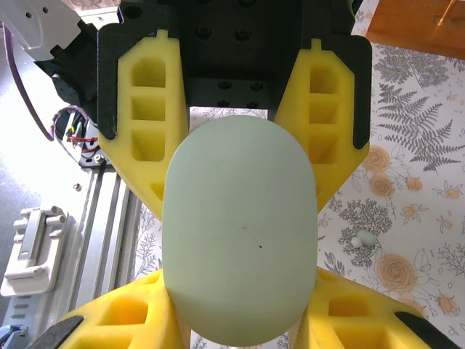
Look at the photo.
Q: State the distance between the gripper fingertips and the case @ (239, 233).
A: It's 0.032 m.
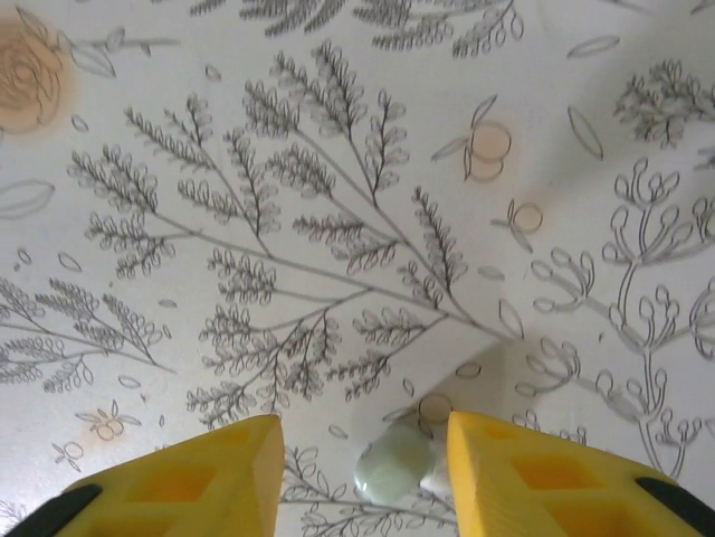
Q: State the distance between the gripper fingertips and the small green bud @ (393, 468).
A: It's 0.026 m.
